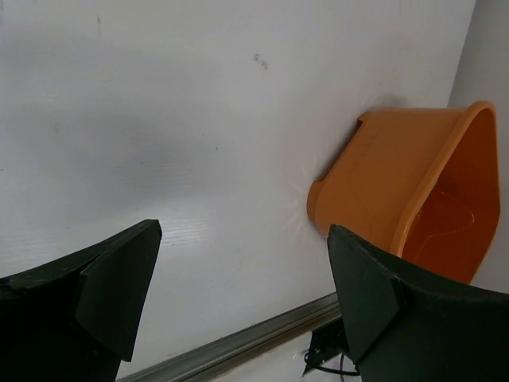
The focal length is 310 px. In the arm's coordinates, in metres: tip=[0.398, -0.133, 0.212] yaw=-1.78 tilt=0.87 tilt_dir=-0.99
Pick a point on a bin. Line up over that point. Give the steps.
Bin: pixel (382, 183)
Where the gripper would land: (114, 160)
Gap right in the image ≈ 0.286 m
Gap up in the image ≈ -0.047 m
Image right, in the arm's axes = (cos(yaw), sin(yaw)) = (cos(-1.78), sin(-1.78)) = (-0.208, -0.978)
Image up, in the arm's axes = (-sin(yaw), cos(yaw)) = (0.978, -0.208)
Move = gap right * image right + gap up * image up = 0.286 * (-0.208, -0.978) + (-0.047) * (0.978, -0.208) = (-0.105, -0.270) m
New position = tip + move = (0.398, -0.133) + (-0.105, -0.270) = (0.293, -0.403) m
Distance to move = sqrt((-0.105)^2 + (-0.270)^2) = 0.290 m
Lined up to begin with (within 0.02 m)? 0.290 >= 0.02, so no
